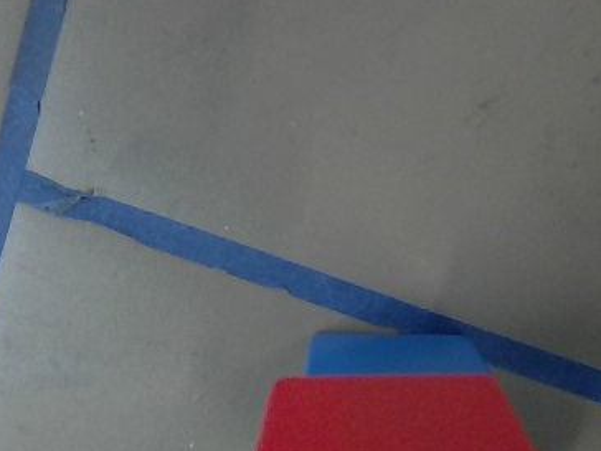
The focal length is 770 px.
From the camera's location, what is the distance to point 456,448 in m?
0.13

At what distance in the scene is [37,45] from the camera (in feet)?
0.73

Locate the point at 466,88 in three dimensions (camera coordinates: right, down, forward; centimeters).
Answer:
(4.7, -3.9, 21.7)

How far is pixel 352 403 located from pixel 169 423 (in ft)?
0.34

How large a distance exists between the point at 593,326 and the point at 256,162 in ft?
0.36

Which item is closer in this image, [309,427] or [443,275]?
[309,427]

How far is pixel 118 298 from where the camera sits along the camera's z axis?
0.23 metres

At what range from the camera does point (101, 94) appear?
0.22m

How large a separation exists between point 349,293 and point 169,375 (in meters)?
0.06

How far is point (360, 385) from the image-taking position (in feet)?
0.52

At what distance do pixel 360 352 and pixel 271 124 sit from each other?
0.07 m

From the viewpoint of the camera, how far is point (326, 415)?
0.474ft

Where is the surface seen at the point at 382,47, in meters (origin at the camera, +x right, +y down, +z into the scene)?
(0.023, -0.050, 0.217)

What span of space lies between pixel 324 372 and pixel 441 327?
52mm

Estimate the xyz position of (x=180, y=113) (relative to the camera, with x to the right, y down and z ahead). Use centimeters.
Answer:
(-3.4, -3.2, 22.2)

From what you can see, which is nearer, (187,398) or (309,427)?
(309,427)

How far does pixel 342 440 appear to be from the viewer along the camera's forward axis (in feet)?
0.44

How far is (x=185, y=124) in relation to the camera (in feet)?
0.73

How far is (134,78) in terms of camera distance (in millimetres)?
221

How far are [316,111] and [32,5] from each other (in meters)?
0.08
